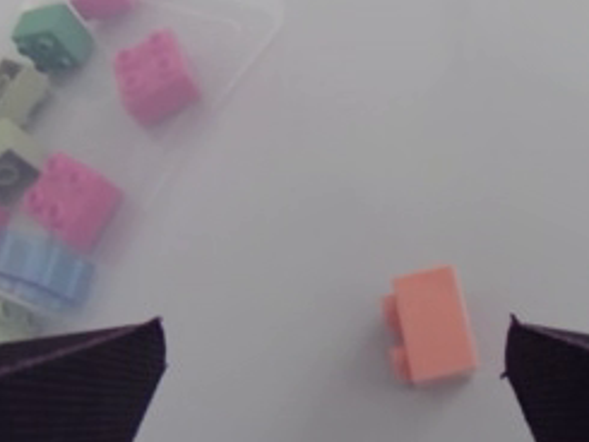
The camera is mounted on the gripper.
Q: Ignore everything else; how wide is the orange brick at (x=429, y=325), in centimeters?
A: About 2.2 cm.
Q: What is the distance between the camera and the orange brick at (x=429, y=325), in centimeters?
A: About 14.9 cm.
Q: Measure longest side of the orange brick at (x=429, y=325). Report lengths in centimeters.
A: About 3.3 cm.
